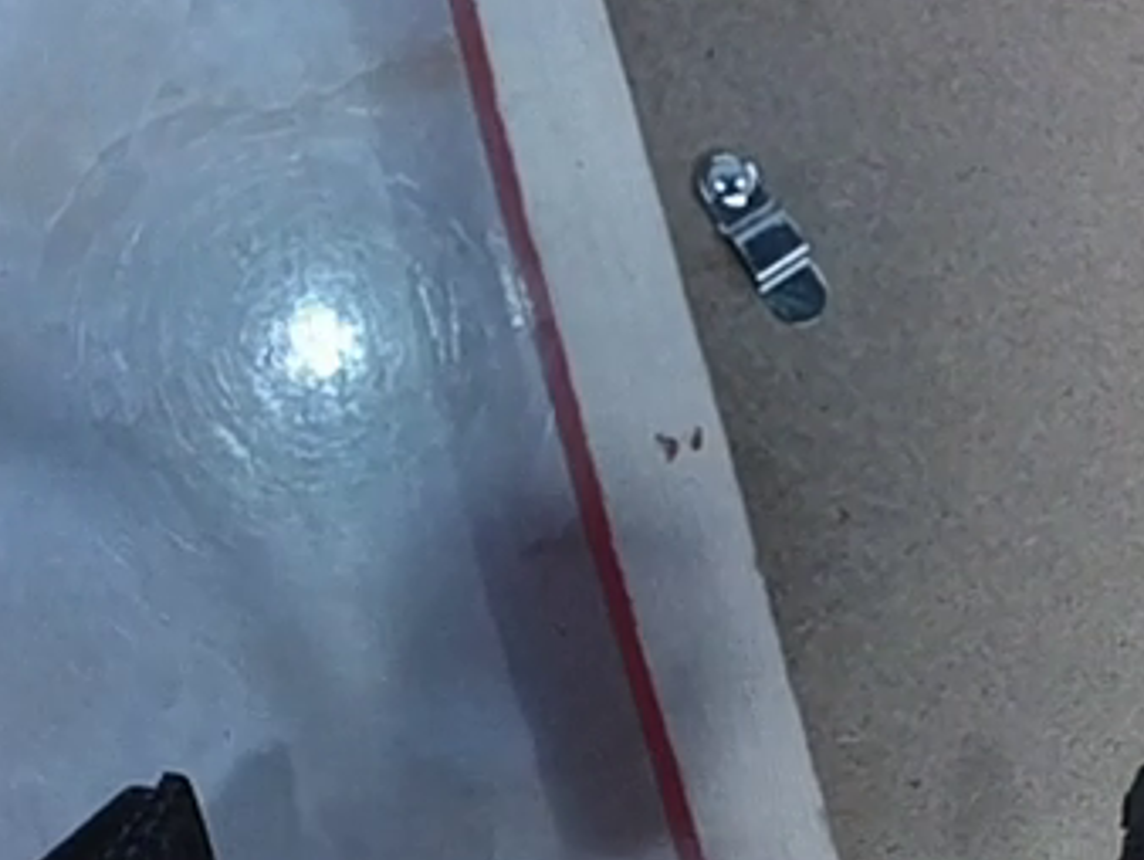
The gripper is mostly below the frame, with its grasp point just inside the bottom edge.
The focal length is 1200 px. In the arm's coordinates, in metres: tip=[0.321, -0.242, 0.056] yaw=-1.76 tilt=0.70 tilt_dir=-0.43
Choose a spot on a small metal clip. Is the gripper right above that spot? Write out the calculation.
Small metal clip: pixel (753, 225)
Going straight down, the gripper lands at: (582, 753)
Offset right in the image: about 0.020 m
Offset up in the image: about 0.065 m
Image right, in the arm's axes = (cos(yaw), sin(yaw)) = (cos(-1.76), sin(-1.76)) = (-0.188, -0.982)
Image up, in the arm's axes = (-sin(yaw), cos(yaw)) = (0.982, -0.188)
Move = offset right * image right + offset up * image up = 0.020 * (-0.188, -0.982) + 0.065 * (0.982, -0.188) = (0.060, -0.032) m
Goal = tip + move = (0.321, -0.242) + (0.060, -0.032) = (0.381, -0.274) m
Length of the move = sqrt(0.060^2 + (-0.032)^2) = 0.068 m
Lined up (within 0.02 m)? 0.068 >= 0.02, so no
